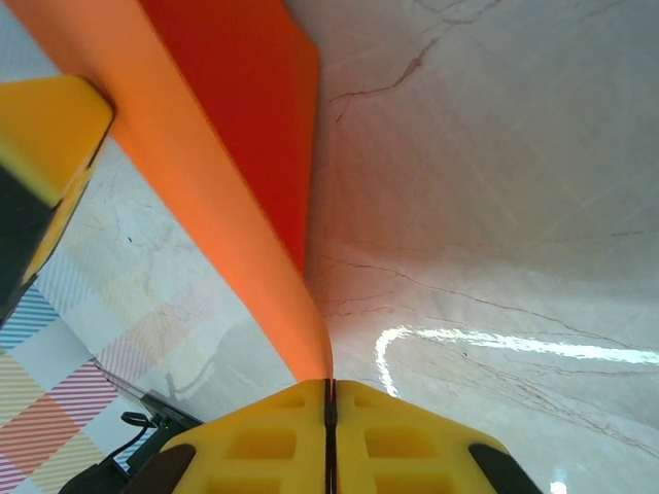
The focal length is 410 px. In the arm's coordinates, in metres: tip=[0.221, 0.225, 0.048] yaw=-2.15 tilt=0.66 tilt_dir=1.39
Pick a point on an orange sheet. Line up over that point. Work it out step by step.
Orange sheet: pixel (101, 40)
Spot straight below the gripper: (411, 293)
Error right in the image: about -0.097 m
Error up in the image: about 0.059 m
Image right, in the arm's axes = (cos(yaw), sin(yaw)) = (cos(-2.15), sin(-2.15)) = (-0.547, -0.837)
Image up, in the arm's axes = (-sin(yaw), cos(yaw)) = (0.837, -0.547)
Move = error right * image right + error up * image up = -0.097 * (-0.547, -0.837) + 0.059 * (0.837, -0.547) = (0.102, 0.049) m
New position = tip + move = (0.221, 0.225) + (0.102, 0.049) = (0.323, 0.274) m
Length of the move = sqrt(0.102^2 + 0.049^2) = 0.113 m
Already lined up (within 0.02 m)? 0.113 >= 0.02, so no
